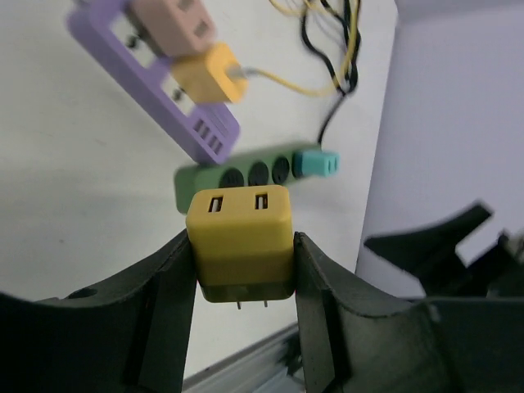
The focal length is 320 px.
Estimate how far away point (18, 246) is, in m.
0.21
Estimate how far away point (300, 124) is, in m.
0.47
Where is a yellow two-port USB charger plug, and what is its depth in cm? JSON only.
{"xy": [239, 241], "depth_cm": 11.9}
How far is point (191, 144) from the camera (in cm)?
28.8
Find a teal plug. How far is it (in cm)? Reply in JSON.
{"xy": [315, 162], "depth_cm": 39.2}
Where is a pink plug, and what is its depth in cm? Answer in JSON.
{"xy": [176, 20], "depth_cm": 19.3}
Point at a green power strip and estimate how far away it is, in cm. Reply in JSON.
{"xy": [246, 175], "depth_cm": 34.3}
